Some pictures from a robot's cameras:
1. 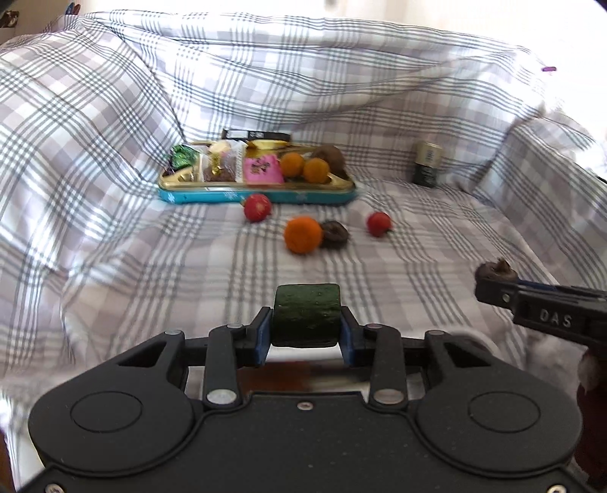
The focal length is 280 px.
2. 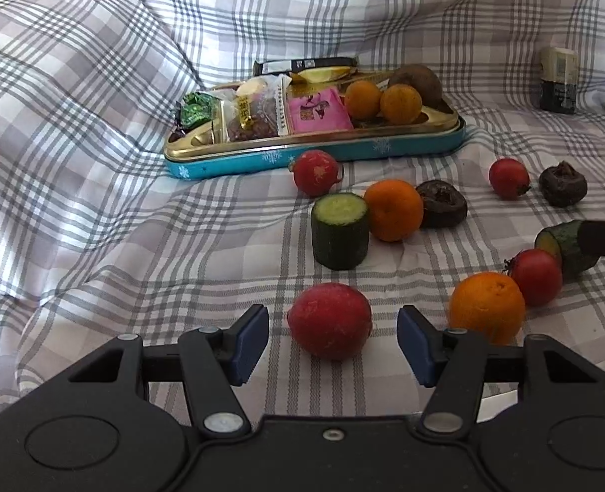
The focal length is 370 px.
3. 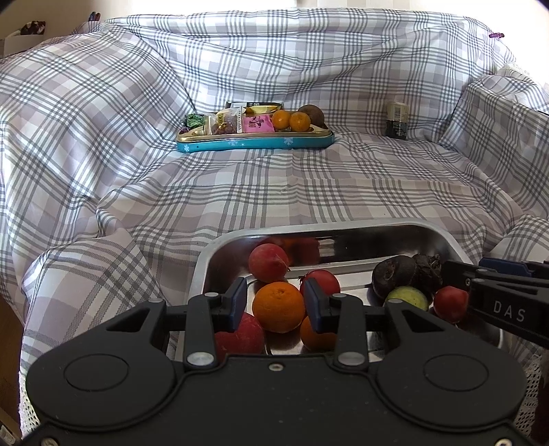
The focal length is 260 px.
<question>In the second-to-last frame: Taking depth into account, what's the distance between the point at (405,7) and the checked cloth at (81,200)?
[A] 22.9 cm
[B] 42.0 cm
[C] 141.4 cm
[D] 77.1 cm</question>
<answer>B</answer>
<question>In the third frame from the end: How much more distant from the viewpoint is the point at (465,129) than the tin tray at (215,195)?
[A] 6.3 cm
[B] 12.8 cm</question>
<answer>B</answer>
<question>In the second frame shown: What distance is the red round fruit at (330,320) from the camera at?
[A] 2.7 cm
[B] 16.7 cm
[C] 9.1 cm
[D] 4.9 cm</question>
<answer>B</answer>
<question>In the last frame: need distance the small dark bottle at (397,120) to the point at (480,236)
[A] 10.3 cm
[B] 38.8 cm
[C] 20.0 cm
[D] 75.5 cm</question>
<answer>B</answer>
